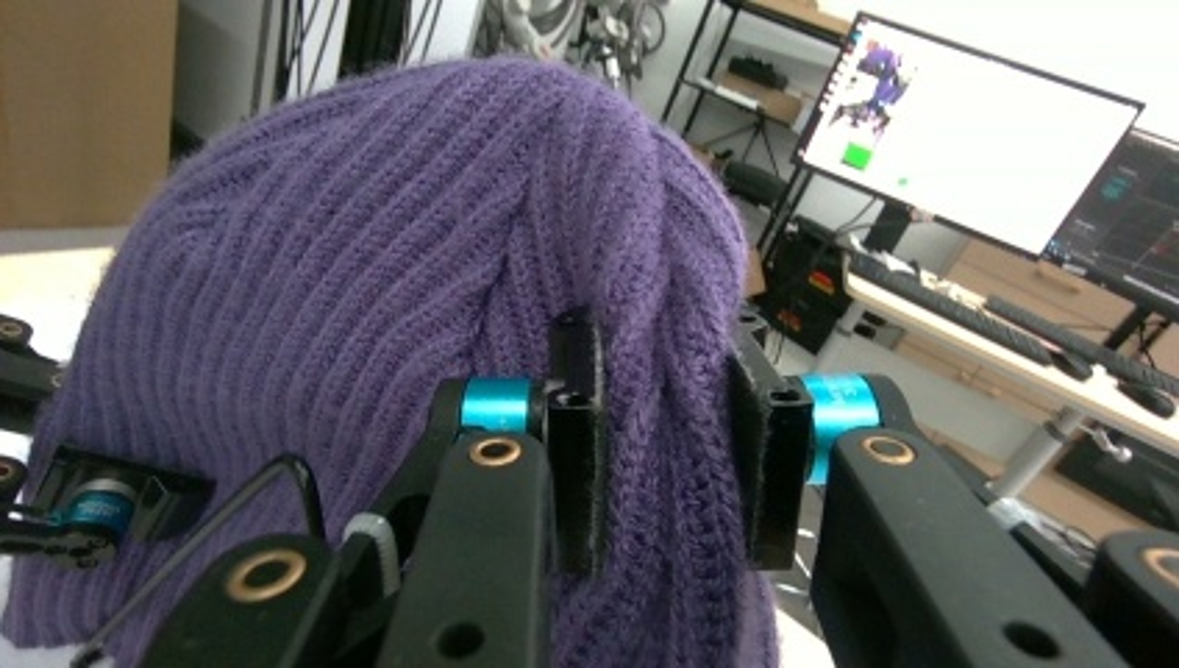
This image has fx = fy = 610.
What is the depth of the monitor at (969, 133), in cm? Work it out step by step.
Actual size ≈ 60.7 cm
Endpoints: (829, 77), (1089, 182)
Apparent size = √((1089 − 829)² + (182 − 77)²) = 280 px
Distance = focal length × actual size ÷ apparent size = 610 × 60.7 ÷ 280 = 132.2 cm
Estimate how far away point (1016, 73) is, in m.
1.303
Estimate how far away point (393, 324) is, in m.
0.098
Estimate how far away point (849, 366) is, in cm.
172.3
